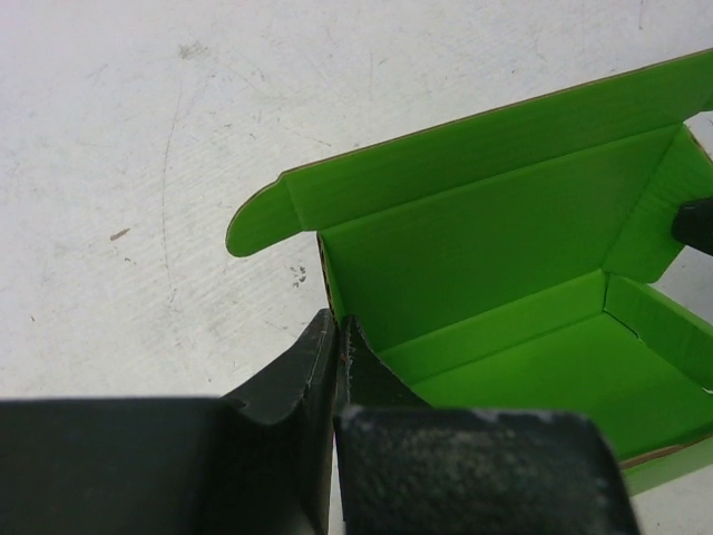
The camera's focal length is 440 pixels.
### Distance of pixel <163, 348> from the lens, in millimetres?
Around 229mm

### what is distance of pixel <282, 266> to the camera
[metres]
Around 0.233m

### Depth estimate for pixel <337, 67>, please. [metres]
Around 0.265m

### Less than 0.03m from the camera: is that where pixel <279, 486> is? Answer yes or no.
No

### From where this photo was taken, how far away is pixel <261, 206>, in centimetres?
Around 11.5cm

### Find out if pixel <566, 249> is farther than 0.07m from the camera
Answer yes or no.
Yes

